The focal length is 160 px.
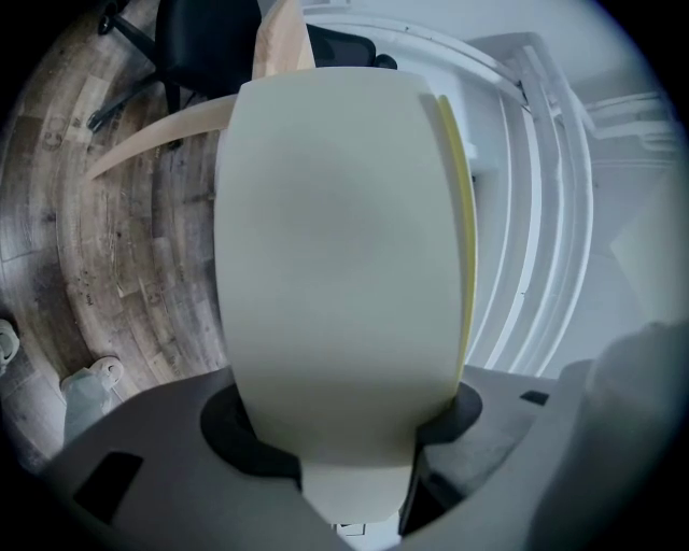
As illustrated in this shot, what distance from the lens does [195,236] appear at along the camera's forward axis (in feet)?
2.525

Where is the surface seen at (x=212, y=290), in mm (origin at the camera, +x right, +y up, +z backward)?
(-823, -99, -864)

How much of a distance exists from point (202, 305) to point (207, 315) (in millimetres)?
80

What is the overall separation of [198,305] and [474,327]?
76.78 inches

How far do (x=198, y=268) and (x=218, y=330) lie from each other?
434 mm

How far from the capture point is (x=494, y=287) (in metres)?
0.921

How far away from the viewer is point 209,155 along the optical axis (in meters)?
0.701

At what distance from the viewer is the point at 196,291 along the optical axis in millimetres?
825

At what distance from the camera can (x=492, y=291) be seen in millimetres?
927

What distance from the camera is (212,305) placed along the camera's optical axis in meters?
0.874

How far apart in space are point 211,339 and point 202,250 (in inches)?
24.26

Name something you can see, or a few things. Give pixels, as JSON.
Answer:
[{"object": "folder", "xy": [339, 248]}]

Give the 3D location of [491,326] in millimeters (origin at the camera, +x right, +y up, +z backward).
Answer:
(1147, -405, -968)

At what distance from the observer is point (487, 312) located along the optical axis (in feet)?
3.206

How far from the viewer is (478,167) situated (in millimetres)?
772
